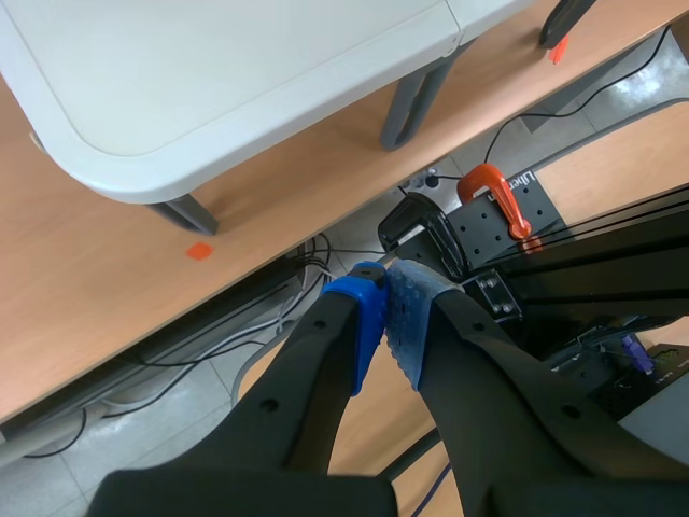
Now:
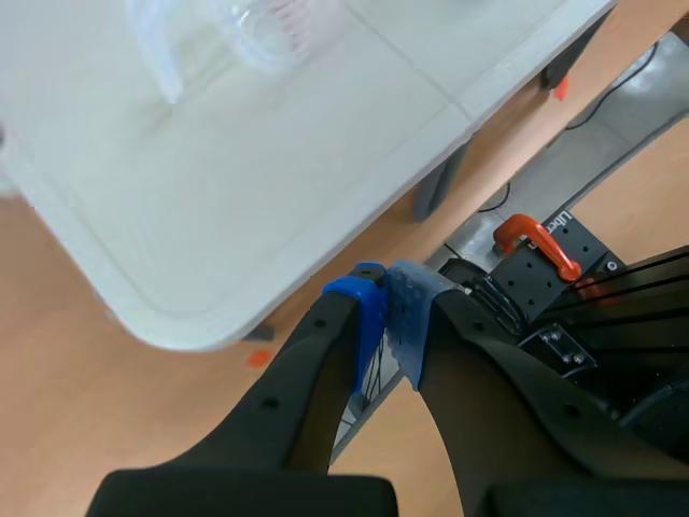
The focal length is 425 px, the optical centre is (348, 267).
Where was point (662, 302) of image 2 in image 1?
[594, 247]
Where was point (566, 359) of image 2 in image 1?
[496, 308]
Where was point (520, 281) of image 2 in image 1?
[472, 229]
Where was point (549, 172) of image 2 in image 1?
[527, 156]
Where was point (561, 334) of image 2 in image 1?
[497, 282]
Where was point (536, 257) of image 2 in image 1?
[492, 210]
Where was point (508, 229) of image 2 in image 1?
[473, 178]
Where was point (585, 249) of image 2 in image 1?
[539, 212]
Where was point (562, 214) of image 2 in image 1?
[526, 174]
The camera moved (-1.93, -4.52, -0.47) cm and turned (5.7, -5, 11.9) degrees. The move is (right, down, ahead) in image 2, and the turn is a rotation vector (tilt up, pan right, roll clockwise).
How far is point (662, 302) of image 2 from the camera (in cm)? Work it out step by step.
Match in image 1: (594, 247)
Lens distortion: small
Without the rotation = (594, 247) rotated by (-5.7, 5, -11.9) degrees = (639, 232)
Shift in y = 232 - 302 = -70 px
Pixels from centre = 232 - 267 = -35 px
Depth = (focal length × move down - pixels from centre × move ahead) / shift = (425 × (-4.52) - (-35) × (-0.47)) / (-70) = (-1921 - 16.45) / (-70) = -1937.45 / (-70) = 27.7 cm
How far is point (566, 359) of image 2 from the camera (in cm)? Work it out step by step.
Match in image 1: (496, 308)
Lens distortion: small
Without the rotation = (496, 308) rotated by (-5.7, 5, -11.9) degrees = (551, 316)
Shift in y = 316 - 359 = -43 px
Pixels from centre = 316 - 267 = 49 px
Depth = (focal length × move down - pixels from centre × move ahead) / shift = (425 × (-4.52) - 49 × (-0.47)) / (-43) = (-1921 - (-23.03)) / (-43) = -1897.97 / (-43) = 44.1 cm
